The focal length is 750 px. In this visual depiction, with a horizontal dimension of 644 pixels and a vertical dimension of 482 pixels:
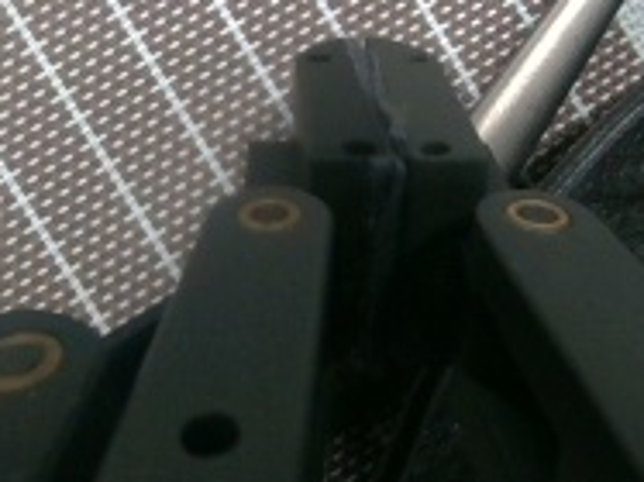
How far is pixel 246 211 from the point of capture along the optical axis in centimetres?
7.4

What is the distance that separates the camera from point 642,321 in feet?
0.202

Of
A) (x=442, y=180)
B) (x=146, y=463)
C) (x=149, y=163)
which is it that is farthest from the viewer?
(x=149, y=163)

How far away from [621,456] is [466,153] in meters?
0.035

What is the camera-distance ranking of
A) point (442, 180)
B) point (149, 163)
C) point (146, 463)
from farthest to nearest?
point (149, 163), point (442, 180), point (146, 463)

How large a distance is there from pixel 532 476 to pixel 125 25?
0.074 meters

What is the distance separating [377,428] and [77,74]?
0.061 m

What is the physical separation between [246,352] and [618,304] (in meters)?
0.031

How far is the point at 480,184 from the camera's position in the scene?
78 mm

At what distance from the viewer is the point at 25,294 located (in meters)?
0.100

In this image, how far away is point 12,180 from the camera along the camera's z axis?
99 mm

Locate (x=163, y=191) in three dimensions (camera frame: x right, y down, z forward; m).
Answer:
(-0.022, -0.007, 0.102)

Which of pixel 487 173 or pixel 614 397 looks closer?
pixel 614 397

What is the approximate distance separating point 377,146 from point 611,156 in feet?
0.088

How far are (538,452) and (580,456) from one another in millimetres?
12

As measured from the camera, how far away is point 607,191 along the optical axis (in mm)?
85

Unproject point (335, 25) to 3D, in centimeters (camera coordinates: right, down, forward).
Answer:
(0.2, -3.0, 10.3)

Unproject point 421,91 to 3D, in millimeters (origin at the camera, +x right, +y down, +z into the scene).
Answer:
(12, -18, 87)

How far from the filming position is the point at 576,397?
5.7 cm

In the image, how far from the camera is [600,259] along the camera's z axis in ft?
0.225

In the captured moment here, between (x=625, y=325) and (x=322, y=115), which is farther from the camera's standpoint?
(x=322, y=115)

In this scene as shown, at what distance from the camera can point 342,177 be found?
0.077 meters

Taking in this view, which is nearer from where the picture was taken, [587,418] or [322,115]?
[587,418]
